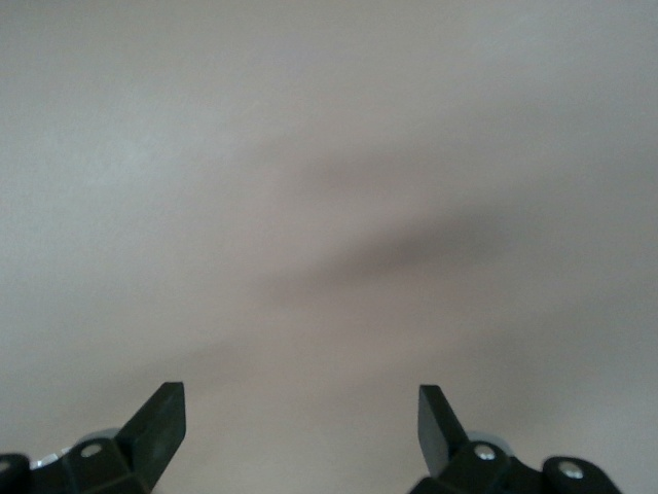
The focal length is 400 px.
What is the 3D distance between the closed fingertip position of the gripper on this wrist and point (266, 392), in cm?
20.1

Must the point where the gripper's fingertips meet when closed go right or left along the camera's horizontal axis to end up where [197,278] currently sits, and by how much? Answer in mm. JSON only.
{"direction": "left", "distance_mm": 97}

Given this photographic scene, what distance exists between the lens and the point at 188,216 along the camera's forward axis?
0.307 meters

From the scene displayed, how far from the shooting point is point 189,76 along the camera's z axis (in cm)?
28.3

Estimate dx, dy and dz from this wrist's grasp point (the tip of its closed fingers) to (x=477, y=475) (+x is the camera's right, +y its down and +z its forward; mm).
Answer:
(46, -5, -68)

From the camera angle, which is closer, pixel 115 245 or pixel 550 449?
pixel 115 245

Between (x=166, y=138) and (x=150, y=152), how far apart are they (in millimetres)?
16

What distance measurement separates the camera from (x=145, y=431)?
11.8 centimetres

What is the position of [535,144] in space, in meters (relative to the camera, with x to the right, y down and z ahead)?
(0.159, -0.081, 0.309)

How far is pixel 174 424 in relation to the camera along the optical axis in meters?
0.140

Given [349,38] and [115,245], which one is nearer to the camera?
[349,38]

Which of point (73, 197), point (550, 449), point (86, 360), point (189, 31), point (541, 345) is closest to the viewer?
point (189, 31)

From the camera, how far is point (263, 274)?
1.055ft

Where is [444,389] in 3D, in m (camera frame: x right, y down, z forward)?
(0.102, 0.127, 0.357)

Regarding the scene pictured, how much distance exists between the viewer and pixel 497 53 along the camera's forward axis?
0.291 m

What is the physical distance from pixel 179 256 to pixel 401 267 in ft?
0.585

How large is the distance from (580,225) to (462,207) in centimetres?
10.3

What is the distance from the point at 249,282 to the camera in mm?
322

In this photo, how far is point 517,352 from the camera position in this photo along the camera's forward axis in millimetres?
353

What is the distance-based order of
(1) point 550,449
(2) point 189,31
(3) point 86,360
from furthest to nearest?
1. (1) point 550,449
2. (3) point 86,360
3. (2) point 189,31

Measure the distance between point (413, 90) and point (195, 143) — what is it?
6.55 inches

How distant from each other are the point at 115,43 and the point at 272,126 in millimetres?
121

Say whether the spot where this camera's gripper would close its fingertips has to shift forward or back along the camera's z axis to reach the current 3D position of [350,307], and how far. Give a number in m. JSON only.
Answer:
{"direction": "forward", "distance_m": 0.169}

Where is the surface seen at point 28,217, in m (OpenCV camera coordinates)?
(-0.231, -0.024, 0.300)

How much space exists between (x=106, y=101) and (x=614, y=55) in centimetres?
37.6

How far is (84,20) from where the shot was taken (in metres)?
0.270

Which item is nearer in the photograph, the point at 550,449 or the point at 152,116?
the point at 152,116
